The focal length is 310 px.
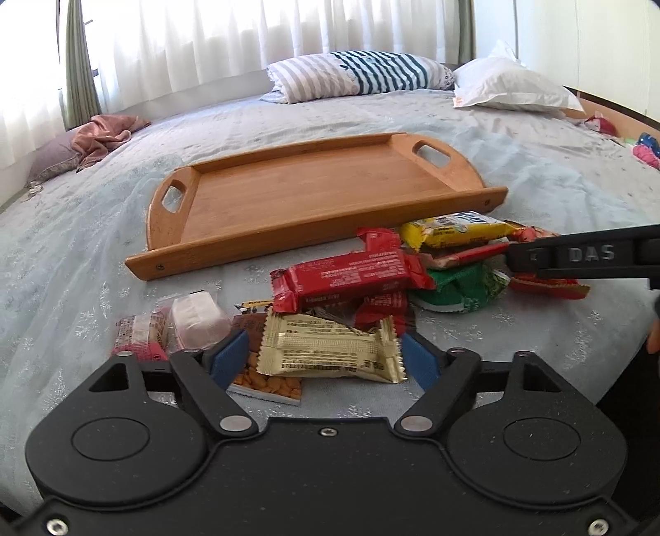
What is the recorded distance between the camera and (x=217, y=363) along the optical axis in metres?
0.102

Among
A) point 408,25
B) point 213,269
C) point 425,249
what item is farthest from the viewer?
point 408,25

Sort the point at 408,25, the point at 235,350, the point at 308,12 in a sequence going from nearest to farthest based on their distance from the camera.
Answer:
the point at 235,350
the point at 308,12
the point at 408,25

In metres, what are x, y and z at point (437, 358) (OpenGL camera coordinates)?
(0.039, -0.035, -0.100)

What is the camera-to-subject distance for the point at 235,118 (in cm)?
92.7

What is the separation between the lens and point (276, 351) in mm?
160

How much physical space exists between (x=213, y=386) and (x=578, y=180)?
55.4 centimetres

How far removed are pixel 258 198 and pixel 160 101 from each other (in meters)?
1.581

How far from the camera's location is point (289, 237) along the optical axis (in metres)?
0.251

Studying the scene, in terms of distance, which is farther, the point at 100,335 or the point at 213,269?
the point at 213,269

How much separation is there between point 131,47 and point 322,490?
1942 millimetres

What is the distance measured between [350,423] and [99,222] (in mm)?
436

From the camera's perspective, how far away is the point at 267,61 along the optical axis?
1.399 meters

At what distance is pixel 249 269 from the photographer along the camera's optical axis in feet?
0.798

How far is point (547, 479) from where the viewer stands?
3.4 cm

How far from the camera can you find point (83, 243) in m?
0.296

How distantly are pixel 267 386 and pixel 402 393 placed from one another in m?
0.071

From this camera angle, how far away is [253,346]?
16.2cm

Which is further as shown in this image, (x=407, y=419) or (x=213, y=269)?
(x=213, y=269)

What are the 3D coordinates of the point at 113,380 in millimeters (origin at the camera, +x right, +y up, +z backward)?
(-68, -38, -75)

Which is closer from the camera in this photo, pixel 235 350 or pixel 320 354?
pixel 235 350

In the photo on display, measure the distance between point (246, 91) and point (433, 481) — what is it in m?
1.809

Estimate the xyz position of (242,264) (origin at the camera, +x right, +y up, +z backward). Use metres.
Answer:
(-0.071, -0.003, -0.248)
